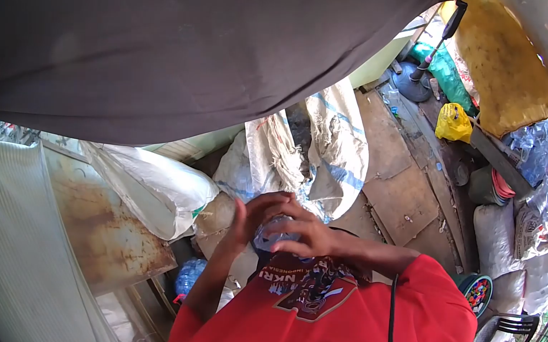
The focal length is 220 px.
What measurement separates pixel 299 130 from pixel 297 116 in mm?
95

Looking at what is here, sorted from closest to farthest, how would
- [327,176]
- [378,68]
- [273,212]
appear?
[273,212]
[327,176]
[378,68]

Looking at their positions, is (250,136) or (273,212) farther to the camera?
(250,136)

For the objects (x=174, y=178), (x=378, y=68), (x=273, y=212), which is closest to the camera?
(x=273, y=212)

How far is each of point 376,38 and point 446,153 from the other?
120.9 centimetres

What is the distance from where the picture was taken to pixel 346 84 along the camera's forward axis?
86.2 centimetres

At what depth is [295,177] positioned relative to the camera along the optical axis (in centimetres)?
105.2

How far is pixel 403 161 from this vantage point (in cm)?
139.6

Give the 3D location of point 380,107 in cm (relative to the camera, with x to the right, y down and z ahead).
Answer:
(80.2, -46.6, 146.8)

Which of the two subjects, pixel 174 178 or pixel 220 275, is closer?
pixel 220 275

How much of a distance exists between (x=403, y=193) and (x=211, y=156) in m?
1.411

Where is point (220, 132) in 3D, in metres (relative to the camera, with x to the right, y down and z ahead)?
(-0.332, -0.234, 1.322)

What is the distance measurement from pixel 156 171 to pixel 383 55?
1.453 metres

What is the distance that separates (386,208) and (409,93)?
0.960 m

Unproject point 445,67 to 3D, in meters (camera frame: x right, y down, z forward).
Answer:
(1.424, -0.832, 1.264)

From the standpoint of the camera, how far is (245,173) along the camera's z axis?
1288 millimetres

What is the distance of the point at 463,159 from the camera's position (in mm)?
1370

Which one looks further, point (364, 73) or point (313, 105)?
point (364, 73)

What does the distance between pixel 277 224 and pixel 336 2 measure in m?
0.679

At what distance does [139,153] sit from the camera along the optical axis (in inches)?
33.53

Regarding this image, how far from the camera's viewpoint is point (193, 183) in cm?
102.7

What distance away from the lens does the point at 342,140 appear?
0.998m

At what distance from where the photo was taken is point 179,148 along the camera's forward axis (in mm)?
1175
